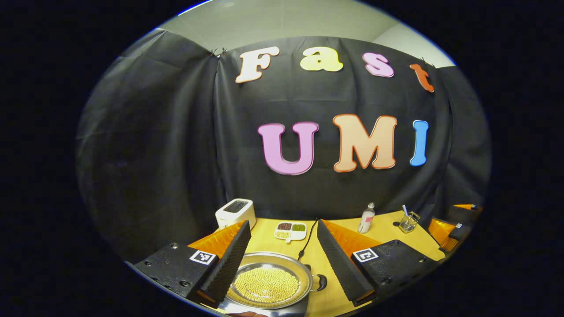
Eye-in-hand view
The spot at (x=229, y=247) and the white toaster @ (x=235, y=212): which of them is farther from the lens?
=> That's the white toaster @ (x=235, y=212).
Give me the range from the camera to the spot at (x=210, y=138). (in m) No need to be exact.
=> About 0.78 m from the camera.
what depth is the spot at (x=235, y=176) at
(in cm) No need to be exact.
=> Roughly 82 cm.
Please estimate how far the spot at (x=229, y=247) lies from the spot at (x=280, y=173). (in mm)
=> They're about 669 mm apart.
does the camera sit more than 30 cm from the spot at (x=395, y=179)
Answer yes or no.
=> Yes
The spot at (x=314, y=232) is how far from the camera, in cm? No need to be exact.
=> Estimated at 62 cm.
